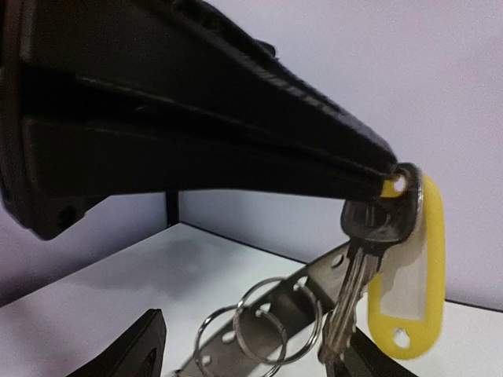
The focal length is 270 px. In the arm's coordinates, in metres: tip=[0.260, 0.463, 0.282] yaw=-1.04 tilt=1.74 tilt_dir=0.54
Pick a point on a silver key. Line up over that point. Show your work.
Silver key: pixel (378, 225)
Spot straight below the gripper: (245, 325)
Error right in the image ≈ 0.034 m
Error up in the image ≈ -0.015 m, ignoring height (the point only appears above the landing spot because of the viewpoint)
Image right, in the arm's axes = (cos(yaw), sin(yaw)) = (cos(-1.04), sin(-1.04)) = (0.506, -0.862)
Image up, in the arm's axes = (-sin(yaw), cos(yaw)) = (0.862, 0.506)
Move = error right · image right + error up · image up = 0.034 · (0.506, -0.862) + (-0.015) · (0.862, 0.506) = (0.004, -0.037) m
Goal = tip + move = (0.260, 0.463) + (0.004, -0.037) = (0.264, 0.426) m
Distance to move = √(0.004² + (-0.037)²) = 0.037 m
Already lined up (within 0.02 m)? 0.037 ≥ 0.02, so no
